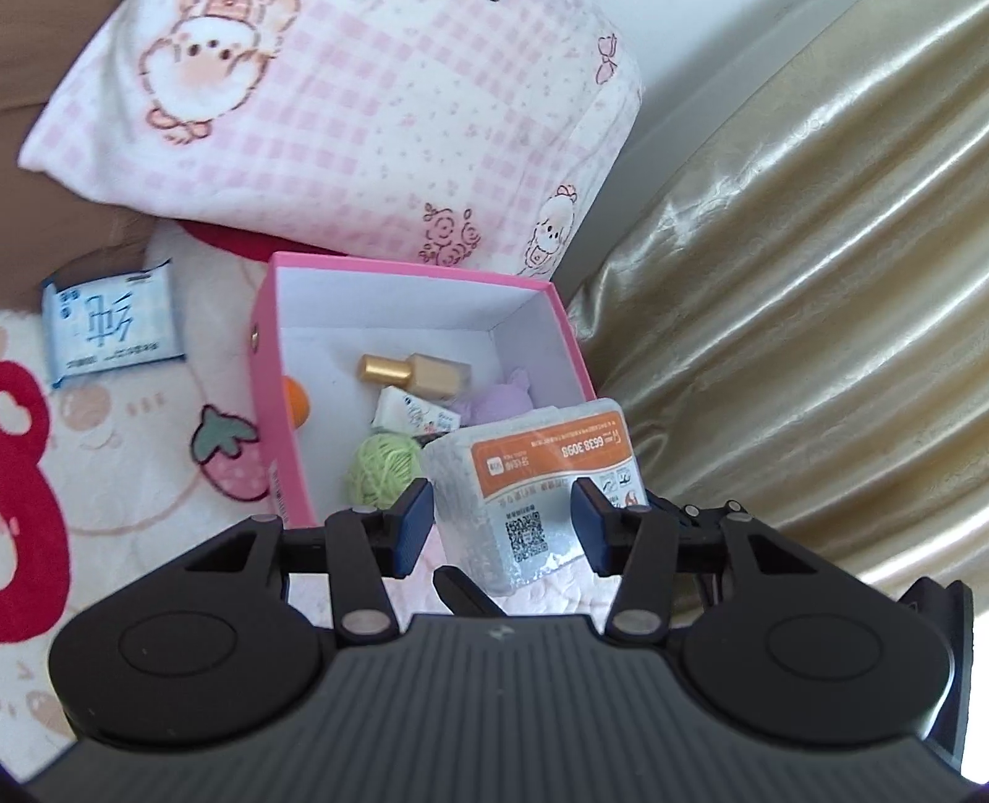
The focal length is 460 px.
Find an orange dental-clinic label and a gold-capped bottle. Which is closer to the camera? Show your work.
Orange dental-clinic label: at (546, 453), depth ≈ 15.6 cm
Gold-capped bottle: at (415, 371), depth ≈ 41.8 cm
Comparison: 15.6 < 41.8
Closer: orange dental-clinic label
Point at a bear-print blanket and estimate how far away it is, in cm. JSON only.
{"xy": [123, 464], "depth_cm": 25.5}
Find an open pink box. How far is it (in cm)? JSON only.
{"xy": [427, 281], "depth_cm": 39.4}
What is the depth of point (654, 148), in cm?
84.5
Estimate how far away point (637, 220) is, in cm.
72.2
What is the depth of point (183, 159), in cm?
24.0
